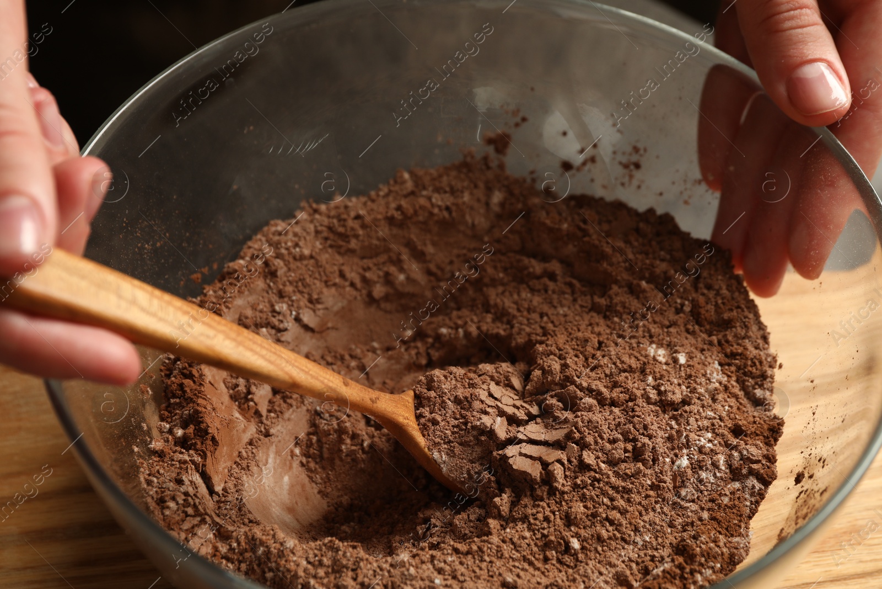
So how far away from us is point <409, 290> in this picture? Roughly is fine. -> 0.33 m
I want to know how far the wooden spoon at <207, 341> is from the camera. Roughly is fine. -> 0.23 m
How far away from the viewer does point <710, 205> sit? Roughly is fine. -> 0.33 m
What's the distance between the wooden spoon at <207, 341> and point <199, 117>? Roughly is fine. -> 0.11 m
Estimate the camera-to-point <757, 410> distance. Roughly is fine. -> 0.28 m
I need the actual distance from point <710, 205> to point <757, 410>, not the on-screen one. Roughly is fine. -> 0.09 m
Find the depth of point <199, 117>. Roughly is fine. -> 0.31 m
